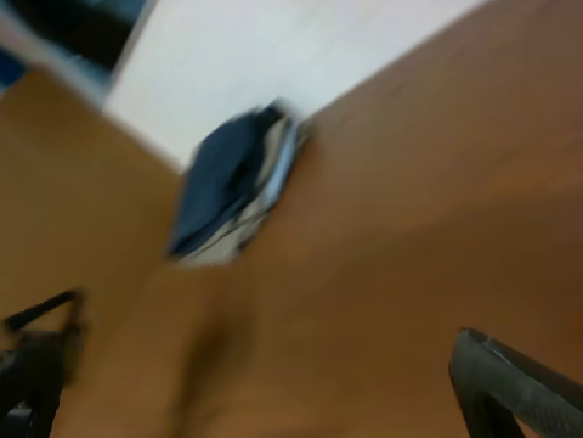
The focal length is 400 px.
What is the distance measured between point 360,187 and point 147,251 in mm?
683

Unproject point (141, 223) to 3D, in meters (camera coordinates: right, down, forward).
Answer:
(-0.387, 0.011, 0.983)

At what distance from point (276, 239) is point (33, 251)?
0.605 metres

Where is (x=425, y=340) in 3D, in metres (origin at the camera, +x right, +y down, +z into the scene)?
(0.091, 0.082, 0.278)

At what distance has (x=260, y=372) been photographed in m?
0.397

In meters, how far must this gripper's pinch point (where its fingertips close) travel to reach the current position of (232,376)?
0.368

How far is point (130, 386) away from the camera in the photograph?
0.646 metres

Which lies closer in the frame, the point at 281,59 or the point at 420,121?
the point at 420,121

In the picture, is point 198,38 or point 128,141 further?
point 128,141

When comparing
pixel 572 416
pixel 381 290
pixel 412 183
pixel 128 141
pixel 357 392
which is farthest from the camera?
pixel 128 141

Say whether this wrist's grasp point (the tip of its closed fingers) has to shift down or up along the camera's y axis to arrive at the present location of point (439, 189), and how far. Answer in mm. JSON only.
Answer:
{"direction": "up", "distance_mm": 61}

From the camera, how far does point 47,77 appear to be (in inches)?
36.63

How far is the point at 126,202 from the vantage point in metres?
0.975

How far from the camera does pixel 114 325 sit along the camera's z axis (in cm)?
86.7

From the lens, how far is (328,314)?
0.372m

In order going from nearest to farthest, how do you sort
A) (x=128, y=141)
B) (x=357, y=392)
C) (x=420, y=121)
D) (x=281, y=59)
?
1. (x=357, y=392)
2. (x=420, y=121)
3. (x=281, y=59)
4. (x=128, y=141)

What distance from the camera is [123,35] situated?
0.786m

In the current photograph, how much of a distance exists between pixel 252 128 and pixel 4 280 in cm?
60.6

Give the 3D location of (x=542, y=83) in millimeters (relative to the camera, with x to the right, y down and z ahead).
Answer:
(204, -111, 340)

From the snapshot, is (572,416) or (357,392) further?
(357,392)

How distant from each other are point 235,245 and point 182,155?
0.528 metres

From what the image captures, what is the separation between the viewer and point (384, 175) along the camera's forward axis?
44.0 cm

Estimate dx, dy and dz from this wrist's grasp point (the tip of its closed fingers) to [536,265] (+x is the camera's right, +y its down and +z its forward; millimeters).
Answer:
(156, -6, 157)

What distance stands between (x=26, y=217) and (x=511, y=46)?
0.925 metres

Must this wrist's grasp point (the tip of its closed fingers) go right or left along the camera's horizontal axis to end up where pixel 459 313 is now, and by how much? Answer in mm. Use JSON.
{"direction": "right", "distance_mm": 120}

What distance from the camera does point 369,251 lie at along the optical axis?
1.247 ft

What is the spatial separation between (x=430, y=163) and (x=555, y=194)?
13.1 cm
